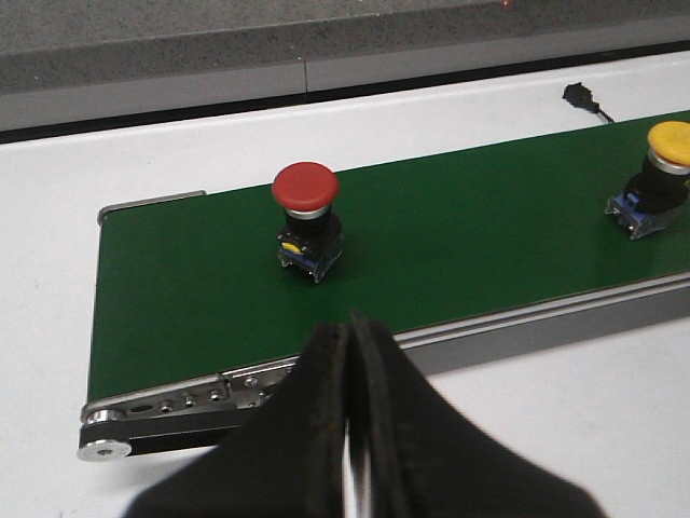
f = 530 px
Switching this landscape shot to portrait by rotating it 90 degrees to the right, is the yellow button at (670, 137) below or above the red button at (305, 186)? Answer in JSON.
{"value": "below"}

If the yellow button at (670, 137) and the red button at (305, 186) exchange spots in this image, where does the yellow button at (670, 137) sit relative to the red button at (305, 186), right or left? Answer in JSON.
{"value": "left"}

